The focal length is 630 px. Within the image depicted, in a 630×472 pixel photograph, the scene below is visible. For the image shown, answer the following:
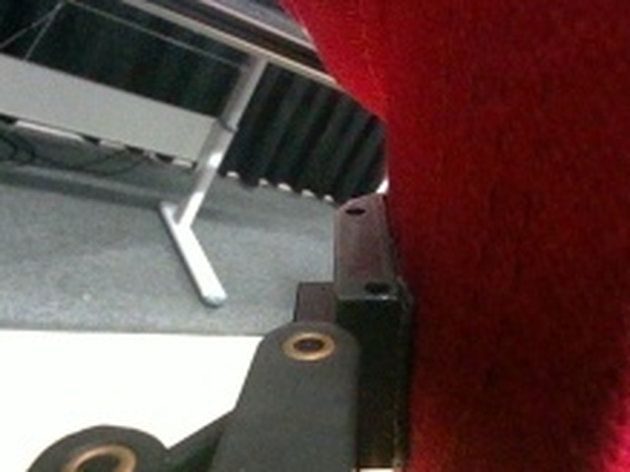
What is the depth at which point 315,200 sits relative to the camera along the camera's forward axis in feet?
9.002

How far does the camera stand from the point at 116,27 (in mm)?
1811

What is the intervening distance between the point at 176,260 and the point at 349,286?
178.5 cm

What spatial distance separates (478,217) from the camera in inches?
2.56

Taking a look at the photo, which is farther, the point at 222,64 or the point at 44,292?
the point at 222,64

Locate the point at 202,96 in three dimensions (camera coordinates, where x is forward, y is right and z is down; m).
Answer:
(2.044, -0.361, -0.453)

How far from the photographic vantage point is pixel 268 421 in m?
0.063

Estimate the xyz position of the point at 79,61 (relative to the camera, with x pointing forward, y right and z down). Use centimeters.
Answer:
(183.2, -67.8, -50.3)

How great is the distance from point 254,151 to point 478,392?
7.768 feet

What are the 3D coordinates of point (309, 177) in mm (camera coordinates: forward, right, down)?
(2574, -20, -243)

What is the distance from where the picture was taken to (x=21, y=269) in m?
1.491

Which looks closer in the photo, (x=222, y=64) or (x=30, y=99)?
(x=30, y=99)

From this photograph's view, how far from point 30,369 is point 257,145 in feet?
6.471

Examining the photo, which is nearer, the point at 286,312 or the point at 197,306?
the point at 197,306

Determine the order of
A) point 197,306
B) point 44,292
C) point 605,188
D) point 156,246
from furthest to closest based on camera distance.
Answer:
point 156,246 > point 197,306 > point 44,292 > point 605,188

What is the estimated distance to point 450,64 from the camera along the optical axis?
66 mm

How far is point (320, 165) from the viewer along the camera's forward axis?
8.418 ft

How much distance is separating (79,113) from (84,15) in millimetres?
325

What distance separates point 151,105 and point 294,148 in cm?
84.5

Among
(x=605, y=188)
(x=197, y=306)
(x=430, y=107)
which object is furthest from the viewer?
(x=197, y=306)

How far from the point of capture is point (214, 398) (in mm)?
539

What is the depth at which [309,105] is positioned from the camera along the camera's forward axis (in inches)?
92.97

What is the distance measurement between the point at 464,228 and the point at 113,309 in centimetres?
153.8
